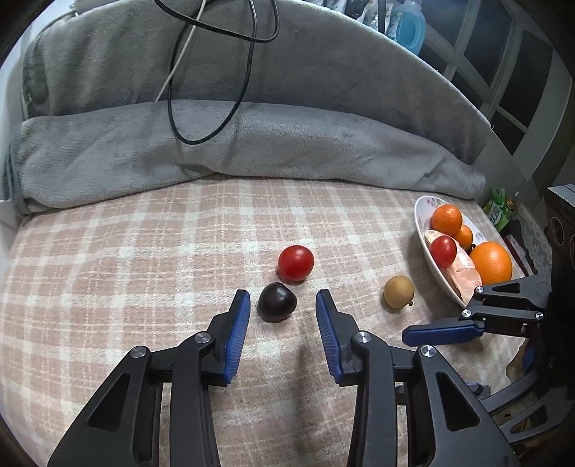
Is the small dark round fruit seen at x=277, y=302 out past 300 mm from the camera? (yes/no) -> no
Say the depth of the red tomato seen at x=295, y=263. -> approx. 149 mm
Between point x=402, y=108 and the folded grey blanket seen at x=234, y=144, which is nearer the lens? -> the folded grey blanket seen at x=234, y=144
